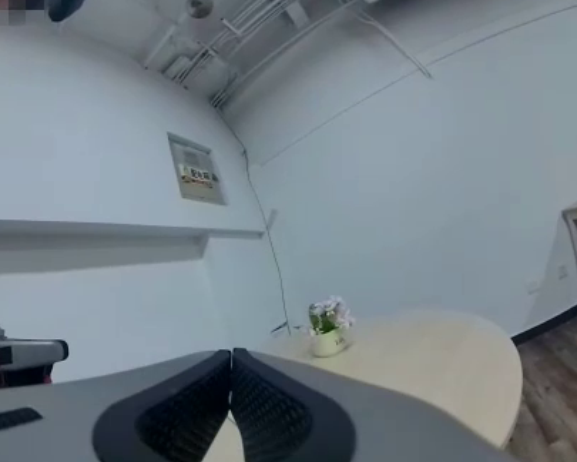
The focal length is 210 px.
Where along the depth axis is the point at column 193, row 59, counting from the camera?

62.6 inches

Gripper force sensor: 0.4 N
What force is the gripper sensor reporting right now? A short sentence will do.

The gripper force sensor reads 0.4 N.

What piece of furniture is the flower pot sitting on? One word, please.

Table

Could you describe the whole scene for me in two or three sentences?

This is a room with tall white walls and pipes running along the ceiling, seen at a tilt. A pale table with a rounded end holds a small pot of flowers, and the dark gripper pokes into the bottom of the view. There is a small panel with writing high on the wall and a strip of brown floor on the right.

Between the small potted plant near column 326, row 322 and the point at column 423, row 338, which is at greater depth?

the small potted plant near column 326, row 322

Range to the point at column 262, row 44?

74.8 inches

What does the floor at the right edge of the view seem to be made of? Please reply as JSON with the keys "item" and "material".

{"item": "floor", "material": "wood or wood-look planks"}

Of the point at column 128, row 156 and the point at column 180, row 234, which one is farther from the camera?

the point at column 180, row 234

